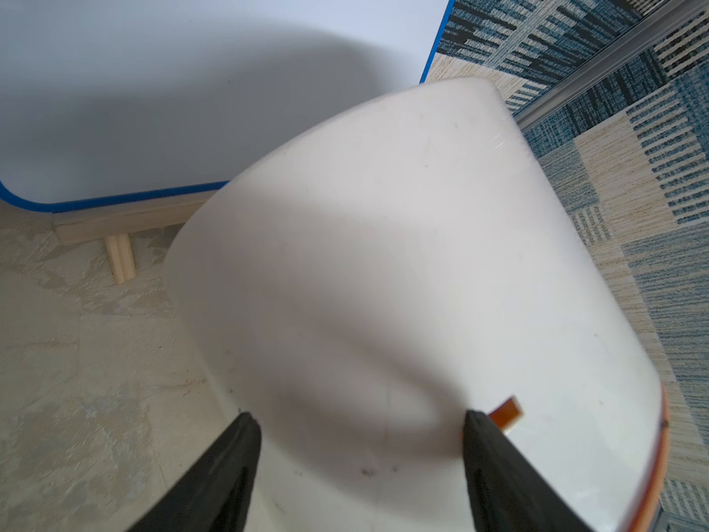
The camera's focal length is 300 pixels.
I'd like the distance from the camera to pixel (x=112, y=344). I need it in cm. About 23.2 cm
Find the depth of pixel (x=180, y=75). I need it in cm. About 15.9 cm
Could you estimate how far pixel (x=56, y=103) is from the camera in cm? About 14.4 cm
How far off is pixel (x=511, y=435) from whoever took this picture in cm? About 9.4 cm
Please determine how far apart pixel (x=145, y=226) and pixel (x=180, y=75) are. I need it in cm. About 9.4 cm
What depth would a depth sensor at the camera report for pixel (x=150, y=127) in cm? About 17.1 cm
In three-dimensional space, how far apart are pixel (x=56, y=103) and pixel (x=511, y=435) in cm? About 23.1 cm
Between pixel (x=112, y=344) and pixel (x=121, y=69), how far is it in cm? About 18.1 cm
